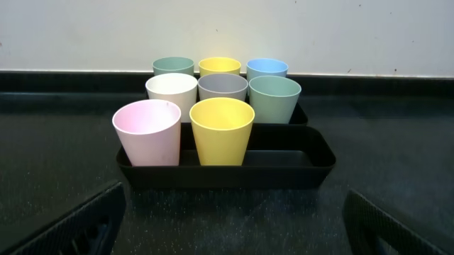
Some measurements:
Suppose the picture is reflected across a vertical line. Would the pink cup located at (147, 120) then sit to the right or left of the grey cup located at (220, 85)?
Right

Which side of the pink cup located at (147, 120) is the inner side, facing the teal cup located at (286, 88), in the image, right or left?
Right

